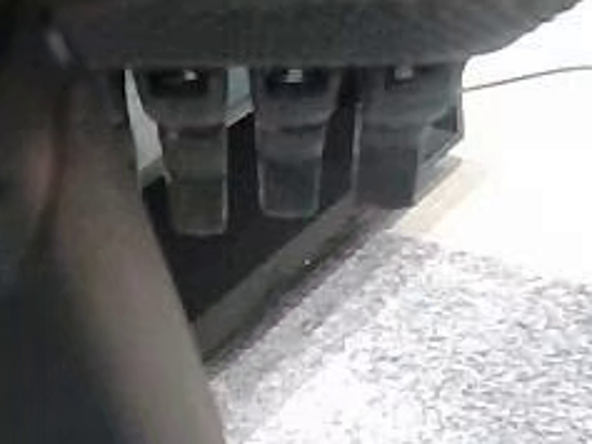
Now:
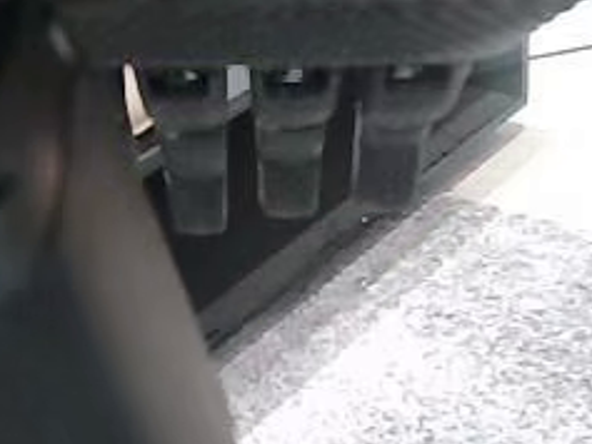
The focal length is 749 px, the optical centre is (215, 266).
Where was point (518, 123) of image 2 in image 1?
[457, 156]
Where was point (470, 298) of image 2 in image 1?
[414, 339]
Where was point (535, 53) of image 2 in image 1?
[470, 85]
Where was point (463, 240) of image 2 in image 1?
[405, 280]
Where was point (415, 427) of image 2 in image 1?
out of view
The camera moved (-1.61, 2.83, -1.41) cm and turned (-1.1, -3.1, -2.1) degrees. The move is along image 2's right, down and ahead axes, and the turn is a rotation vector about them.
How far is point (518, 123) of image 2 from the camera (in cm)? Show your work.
Same point in image 1: (457, 156)
Lens distortion: small
Without the rotation = (457, 156) rotated by (1.1, 3.1, 2.1) degrees = (508, 149)
Shift in y = 149 − 123 = 26 px
Pixels from centre = 149 − 266 = -117 px
Depth = (focal length × move down − pixels from centre × move ahead) ÷ shift = (749 × 2.83 − (-117) × (-1.41)) ÷ 26 = (2119.67 − 164.97) ÷ 26 = 1954.7 ÷ 26 = 75.2 cm
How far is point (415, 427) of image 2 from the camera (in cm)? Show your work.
Same point in image 1: out of view, so can't triangulate
Depth ≈ 51.7 cm
